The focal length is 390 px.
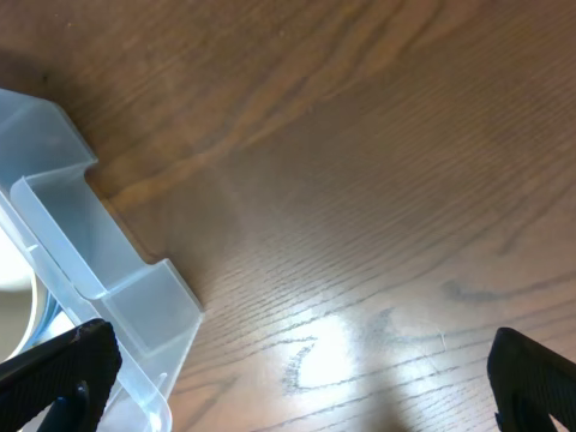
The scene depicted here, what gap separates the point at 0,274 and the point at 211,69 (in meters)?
0.253

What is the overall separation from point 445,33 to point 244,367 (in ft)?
1.080

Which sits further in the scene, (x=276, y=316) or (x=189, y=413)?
(x=189, y=413)

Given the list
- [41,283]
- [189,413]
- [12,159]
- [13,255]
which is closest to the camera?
[12,159]

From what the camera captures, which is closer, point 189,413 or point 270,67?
point 270,67

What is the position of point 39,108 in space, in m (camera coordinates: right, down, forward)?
(-0.196, -0.085, 0.309)

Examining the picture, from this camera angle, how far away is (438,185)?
0.307 metres

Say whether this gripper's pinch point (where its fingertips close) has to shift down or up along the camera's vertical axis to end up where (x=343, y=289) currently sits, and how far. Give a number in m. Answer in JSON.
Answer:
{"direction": "down", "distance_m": 0.029}

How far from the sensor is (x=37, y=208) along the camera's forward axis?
230 mm

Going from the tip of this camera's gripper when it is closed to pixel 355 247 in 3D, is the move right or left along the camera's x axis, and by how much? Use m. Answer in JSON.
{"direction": "right", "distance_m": 0.055}

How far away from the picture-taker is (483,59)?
284 mm

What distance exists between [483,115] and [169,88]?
247 millimetres

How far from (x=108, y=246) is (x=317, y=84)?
0.216 m

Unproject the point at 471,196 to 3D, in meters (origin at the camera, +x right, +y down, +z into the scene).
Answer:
(0.146, -0.016, 0.306)

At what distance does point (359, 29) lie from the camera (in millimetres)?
289

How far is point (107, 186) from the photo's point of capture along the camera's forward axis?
0.341 meters

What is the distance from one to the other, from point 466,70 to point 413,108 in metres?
0.047

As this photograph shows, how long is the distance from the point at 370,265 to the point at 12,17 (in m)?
0.357

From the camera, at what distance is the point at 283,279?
34.0 cm

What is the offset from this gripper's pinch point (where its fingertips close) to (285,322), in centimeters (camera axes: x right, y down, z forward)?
(-0.5, 6.1, 25.5)

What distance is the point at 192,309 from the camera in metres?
0.348

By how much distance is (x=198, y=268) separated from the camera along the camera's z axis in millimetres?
348

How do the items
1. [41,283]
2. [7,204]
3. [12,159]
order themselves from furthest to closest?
[41,283], [12,159], [7,204]

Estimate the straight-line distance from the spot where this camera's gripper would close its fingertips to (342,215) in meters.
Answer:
0.234

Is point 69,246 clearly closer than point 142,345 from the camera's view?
Yes

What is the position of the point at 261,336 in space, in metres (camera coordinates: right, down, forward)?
(-0.024, 0.110, 0.355)

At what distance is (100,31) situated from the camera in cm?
31.3
